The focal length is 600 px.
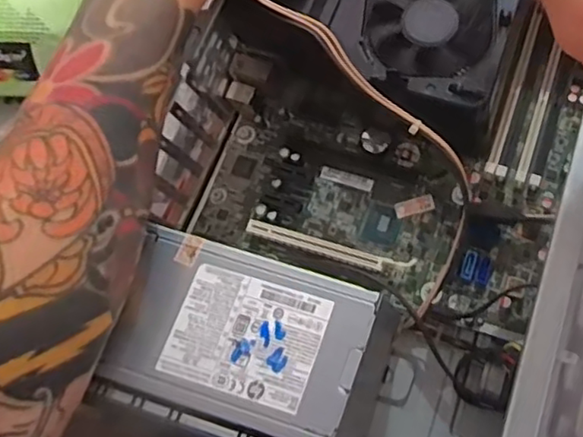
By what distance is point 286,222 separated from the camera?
40.4 centimetres

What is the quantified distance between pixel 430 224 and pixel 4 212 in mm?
222

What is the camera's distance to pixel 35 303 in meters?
0.28

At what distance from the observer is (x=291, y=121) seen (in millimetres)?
424

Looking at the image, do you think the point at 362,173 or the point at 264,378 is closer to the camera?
the point at 264,378

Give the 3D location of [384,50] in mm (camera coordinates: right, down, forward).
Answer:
(58, -102, 353)

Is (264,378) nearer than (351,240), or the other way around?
(264,378)

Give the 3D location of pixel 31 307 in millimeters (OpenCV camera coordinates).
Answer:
(-97, 34, 280)

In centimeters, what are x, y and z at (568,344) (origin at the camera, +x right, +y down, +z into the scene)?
(14.1, 6.5, 28.4)

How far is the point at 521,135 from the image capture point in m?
0.37

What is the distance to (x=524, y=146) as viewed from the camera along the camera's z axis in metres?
0.37

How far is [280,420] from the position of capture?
0.29 metres

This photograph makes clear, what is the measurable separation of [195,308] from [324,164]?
0.14 metres

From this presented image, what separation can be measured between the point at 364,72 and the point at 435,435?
219mm

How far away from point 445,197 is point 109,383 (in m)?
0.21

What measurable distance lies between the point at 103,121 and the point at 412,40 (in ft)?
0.57

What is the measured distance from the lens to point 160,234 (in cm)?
33.0

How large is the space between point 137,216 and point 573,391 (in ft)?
0.74

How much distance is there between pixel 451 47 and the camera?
13.43 inches

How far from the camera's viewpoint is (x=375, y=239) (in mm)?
386
